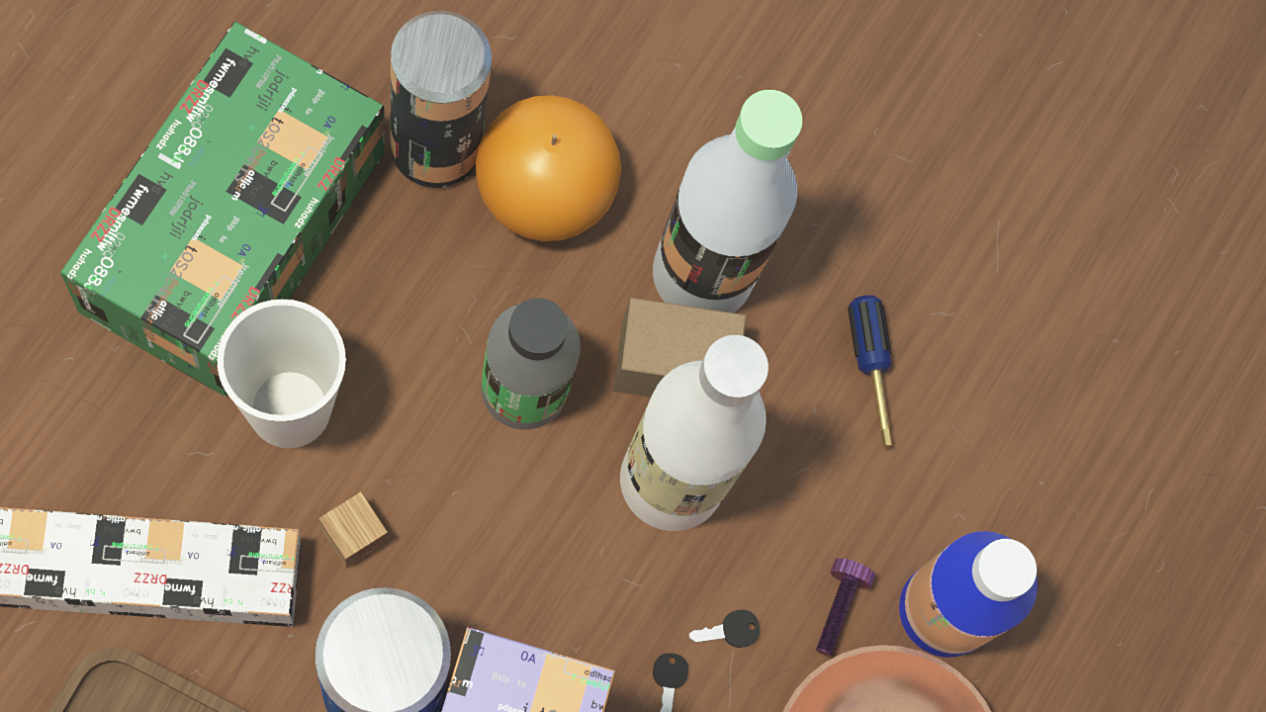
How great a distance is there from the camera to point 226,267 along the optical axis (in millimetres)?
1142

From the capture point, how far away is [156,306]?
113.2 cm

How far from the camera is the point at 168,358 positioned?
1183 mm

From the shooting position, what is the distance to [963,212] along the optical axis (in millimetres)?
1278

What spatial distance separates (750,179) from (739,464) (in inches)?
5.61

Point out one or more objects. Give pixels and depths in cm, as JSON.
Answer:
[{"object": "cup", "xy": [283, 370], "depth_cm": 119.6}, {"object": "can", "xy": [383, 654], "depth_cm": 104.4}]

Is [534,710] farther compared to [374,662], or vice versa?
[374,662]

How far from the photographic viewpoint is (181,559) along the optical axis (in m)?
1.129

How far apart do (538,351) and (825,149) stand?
272 millimetres

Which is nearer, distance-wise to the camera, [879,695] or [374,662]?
[374,662]

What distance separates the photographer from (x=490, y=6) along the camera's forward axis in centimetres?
128.2

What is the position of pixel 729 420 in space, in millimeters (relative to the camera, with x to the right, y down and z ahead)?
(46, 31, 1028)

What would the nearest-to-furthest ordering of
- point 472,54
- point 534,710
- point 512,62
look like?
1. point 534,710
2. point 472,54
3. point 512,62

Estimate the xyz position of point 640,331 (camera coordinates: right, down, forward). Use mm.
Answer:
(4, -13, 1184)

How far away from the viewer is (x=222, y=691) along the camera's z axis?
1150 millimetres

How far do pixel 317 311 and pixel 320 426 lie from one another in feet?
0.267

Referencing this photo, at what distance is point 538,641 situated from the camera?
46.33 inches

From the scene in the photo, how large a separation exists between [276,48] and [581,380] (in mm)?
252
